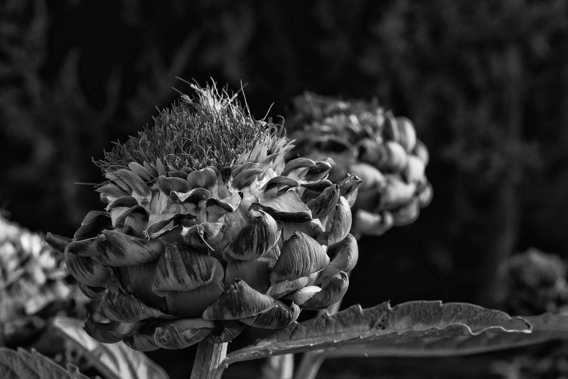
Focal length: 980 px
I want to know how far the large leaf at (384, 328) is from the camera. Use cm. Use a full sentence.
The camera sees the large leaf at (384, 328) at a depth of 42.8 cm.
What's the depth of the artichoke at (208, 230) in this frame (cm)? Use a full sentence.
Relative to the camera, the artichoke at (208, 230) sits at a depth of 37.3 cm.
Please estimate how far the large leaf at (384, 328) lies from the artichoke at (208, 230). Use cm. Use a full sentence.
The direct distance between the large leaf at (384, 328) and the artichoke at (208, 230) works out to 10.2 cm.
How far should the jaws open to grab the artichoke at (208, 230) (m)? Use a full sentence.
Measured across, the artichoke at (208, 230) comes to 0.118 m.
